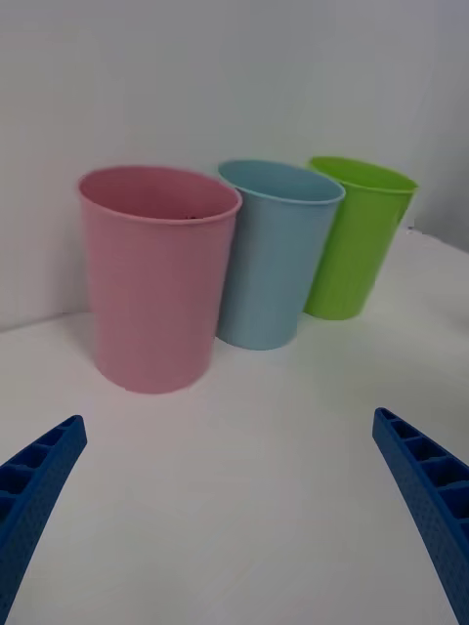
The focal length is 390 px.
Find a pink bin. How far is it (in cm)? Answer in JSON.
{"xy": [156, 279], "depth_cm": 35.9}
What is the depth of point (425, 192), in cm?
92.4
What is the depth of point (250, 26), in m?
0.491
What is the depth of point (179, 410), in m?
0.434
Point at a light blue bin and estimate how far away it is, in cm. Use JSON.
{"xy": [274, 254], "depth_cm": 45.2}
